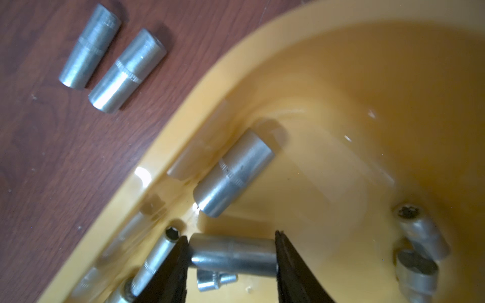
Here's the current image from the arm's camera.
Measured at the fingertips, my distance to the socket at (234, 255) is 0.4 in.
